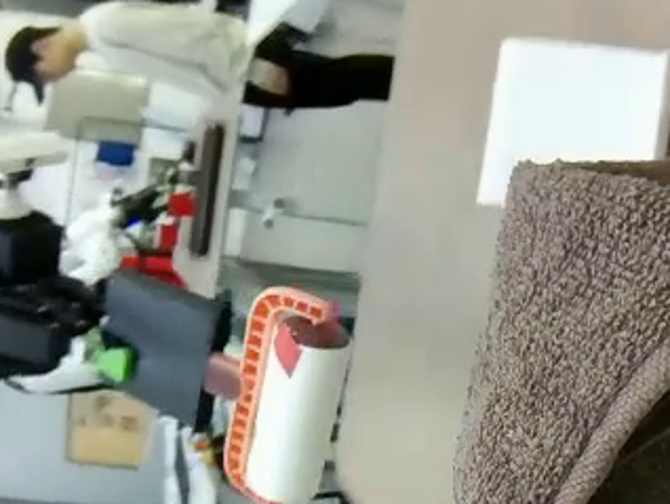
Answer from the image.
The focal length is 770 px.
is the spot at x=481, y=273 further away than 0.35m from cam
yep

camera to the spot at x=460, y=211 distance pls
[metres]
0.679

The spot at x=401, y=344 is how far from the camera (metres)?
0.769

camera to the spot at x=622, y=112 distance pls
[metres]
0.431

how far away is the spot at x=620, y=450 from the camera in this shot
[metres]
0.109

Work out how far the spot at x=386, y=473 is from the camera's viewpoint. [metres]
0.757

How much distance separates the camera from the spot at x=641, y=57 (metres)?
0.428

